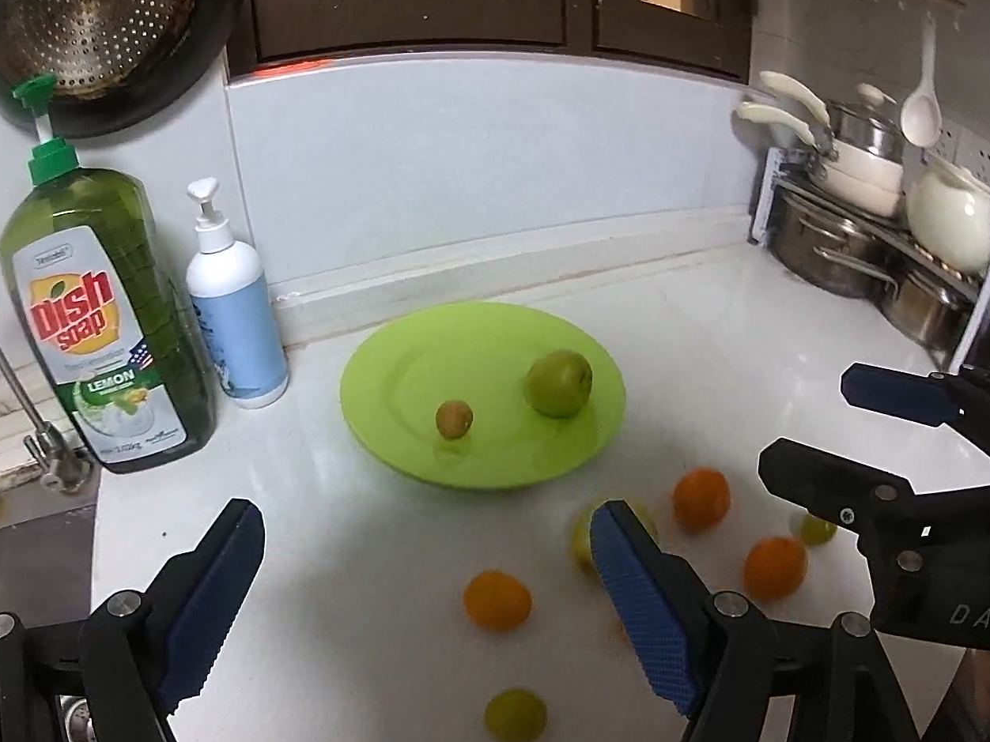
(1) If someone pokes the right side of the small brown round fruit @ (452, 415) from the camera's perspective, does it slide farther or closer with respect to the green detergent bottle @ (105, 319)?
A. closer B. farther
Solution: A
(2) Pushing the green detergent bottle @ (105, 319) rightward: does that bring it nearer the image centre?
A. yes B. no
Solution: A
